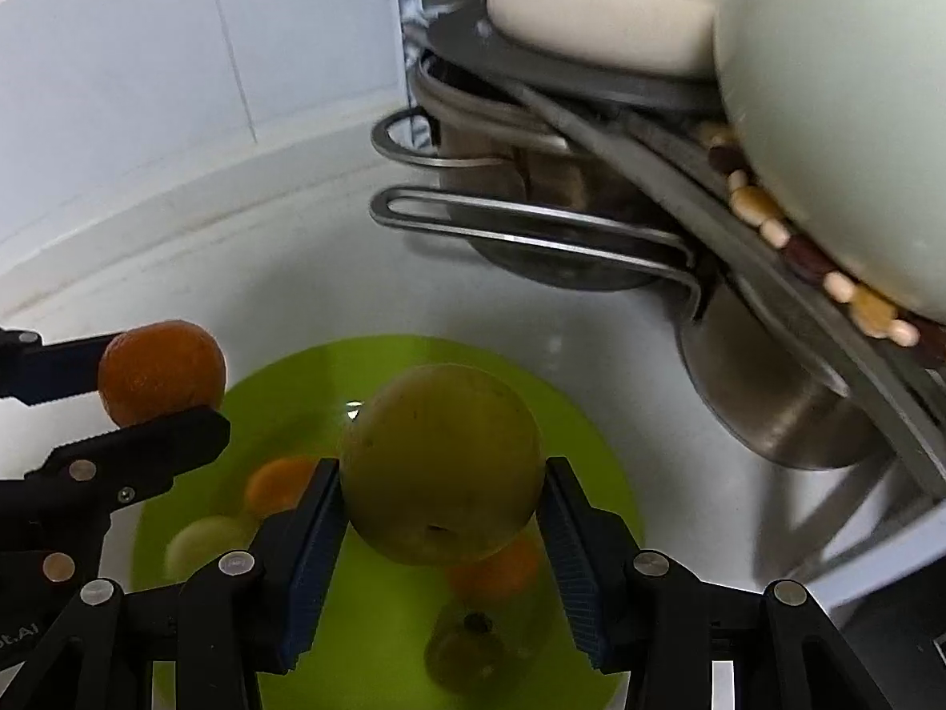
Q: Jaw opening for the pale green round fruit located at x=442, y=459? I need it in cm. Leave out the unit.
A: 4.4
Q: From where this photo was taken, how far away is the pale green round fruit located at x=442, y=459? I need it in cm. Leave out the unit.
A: 9.5
